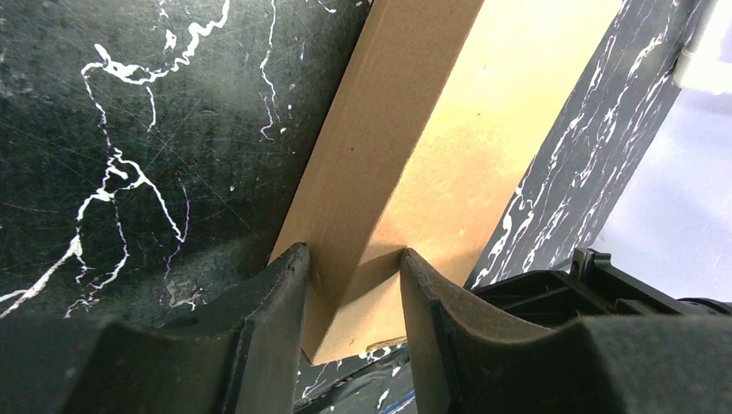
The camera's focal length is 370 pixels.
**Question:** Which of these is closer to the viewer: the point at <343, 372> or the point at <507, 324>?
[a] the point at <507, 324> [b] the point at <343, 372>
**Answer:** a

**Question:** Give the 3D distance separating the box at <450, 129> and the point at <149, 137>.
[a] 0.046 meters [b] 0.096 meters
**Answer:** b

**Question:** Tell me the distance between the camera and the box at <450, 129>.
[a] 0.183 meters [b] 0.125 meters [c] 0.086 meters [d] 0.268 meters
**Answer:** b

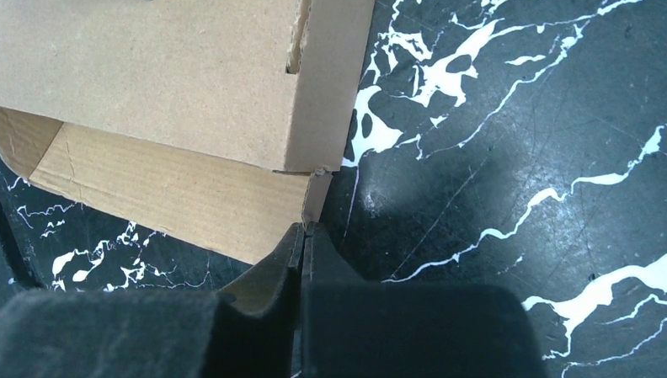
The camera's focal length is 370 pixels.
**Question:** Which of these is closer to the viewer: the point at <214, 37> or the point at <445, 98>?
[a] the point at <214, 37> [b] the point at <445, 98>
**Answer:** a

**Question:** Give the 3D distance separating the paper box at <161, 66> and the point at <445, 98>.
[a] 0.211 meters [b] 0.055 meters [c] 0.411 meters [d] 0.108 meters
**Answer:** d

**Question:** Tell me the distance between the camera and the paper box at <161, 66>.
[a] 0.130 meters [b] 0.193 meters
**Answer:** a

